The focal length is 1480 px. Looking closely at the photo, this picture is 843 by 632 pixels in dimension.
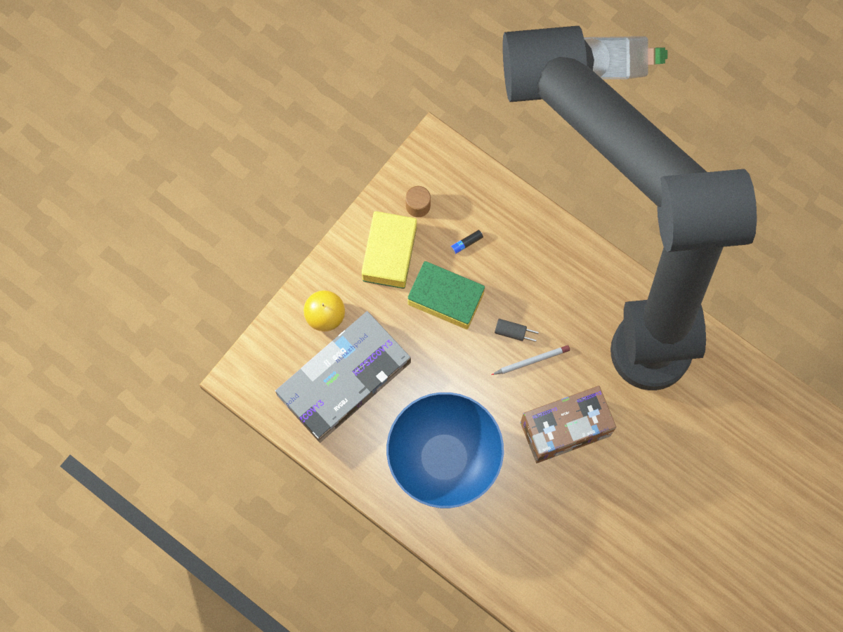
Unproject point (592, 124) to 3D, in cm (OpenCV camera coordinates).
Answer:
(21.2, -23.7, 183.5)

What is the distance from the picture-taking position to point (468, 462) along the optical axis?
215.4 centimetres

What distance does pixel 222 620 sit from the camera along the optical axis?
290.6 centimetres

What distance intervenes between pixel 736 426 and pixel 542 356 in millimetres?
301

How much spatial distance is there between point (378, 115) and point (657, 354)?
1312 millimetres

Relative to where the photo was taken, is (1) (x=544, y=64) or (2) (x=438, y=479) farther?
(2) (x=438, y=479)

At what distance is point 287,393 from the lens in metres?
2.145

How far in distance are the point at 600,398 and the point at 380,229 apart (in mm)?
414

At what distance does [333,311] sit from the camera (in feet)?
7.100

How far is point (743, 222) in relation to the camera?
171.8 cm

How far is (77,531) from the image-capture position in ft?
9.682

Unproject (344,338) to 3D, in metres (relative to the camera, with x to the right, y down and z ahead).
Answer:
(-0.112, 0.033, 2.168)

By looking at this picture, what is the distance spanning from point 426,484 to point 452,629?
84.9cm

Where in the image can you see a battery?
[466, 241]

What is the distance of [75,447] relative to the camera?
2.997 meters

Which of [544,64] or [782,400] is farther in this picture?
[782,400]

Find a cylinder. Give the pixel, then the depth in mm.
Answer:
(418, 201), 2225 mm

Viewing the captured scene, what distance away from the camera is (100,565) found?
9.624ft
